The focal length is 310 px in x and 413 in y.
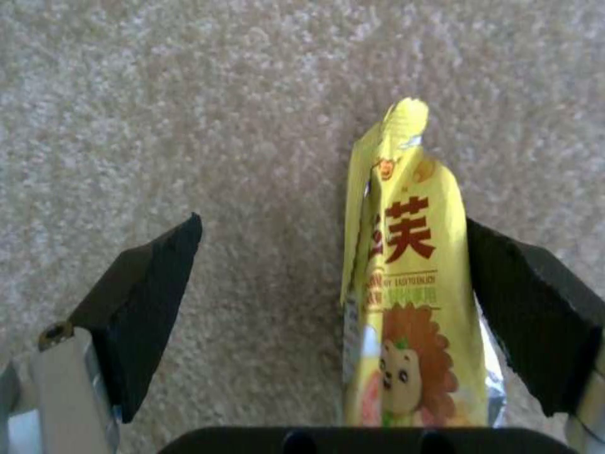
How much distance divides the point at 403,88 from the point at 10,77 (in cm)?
18.5

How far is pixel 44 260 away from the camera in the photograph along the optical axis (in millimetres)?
132

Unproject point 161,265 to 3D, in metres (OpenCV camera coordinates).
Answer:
(-0.042, 0.008, 0.089)

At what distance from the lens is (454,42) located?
0.13 m

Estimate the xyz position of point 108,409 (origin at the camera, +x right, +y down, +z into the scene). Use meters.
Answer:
(-0.043, 0.030, 0.067)

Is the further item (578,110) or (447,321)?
(578,110)

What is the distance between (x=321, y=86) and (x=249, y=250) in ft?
0.20

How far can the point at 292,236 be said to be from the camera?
0.418ft

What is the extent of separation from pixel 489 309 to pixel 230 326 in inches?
3.73

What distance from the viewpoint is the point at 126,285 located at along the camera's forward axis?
0.252 ft

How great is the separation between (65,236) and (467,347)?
0.537ft

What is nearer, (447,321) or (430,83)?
(447,321)

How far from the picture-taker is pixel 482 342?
100 millimetres

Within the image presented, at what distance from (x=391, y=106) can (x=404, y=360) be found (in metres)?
0.08

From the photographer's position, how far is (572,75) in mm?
128

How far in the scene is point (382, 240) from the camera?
0.339ft

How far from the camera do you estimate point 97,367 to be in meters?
0.07

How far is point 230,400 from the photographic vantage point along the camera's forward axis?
12.1 cm

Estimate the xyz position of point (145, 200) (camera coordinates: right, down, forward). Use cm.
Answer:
(-6.9, -0.9, 13.3)

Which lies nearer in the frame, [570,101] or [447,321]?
[447,321]

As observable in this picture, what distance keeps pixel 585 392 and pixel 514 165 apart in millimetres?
76
